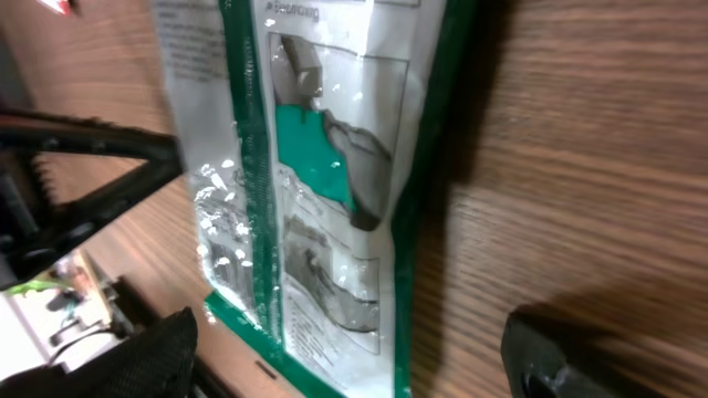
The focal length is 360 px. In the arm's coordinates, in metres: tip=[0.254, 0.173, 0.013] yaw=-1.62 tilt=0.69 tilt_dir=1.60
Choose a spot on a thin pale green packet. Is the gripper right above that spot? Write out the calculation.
Thin pale green packet: at (343, 65)
Spot straight below the gripper: (375, 306)
Error right in the picture ≈ -0.008 m
Error up in the picture ≈ 0.065 m
Picture right, in the arm's axes = (cos(yaw), sin(yaw)) = (cos(-1.62), sin(-1.62)) = (-0.049, -0.999)
Picture up, in the arm's axes = (-sin(yaw), cos(yaw)) = (0.999, -0.049)
Move = error right × picture right + error up × picture up = -0.008 × (-0.049, -0.999) + 0.065 × (0.999, -0.049) = (0.065, 0.005) m
Goal = tip + move = (0.254, 0.173) + (0.065, 0.005) = (0.319, 0.178) m
Distance to move = √(0.065² + 0.005²) = 0.065 m
Lined up (within 0.02 m)? 0.065 ≥ 0.02, so no
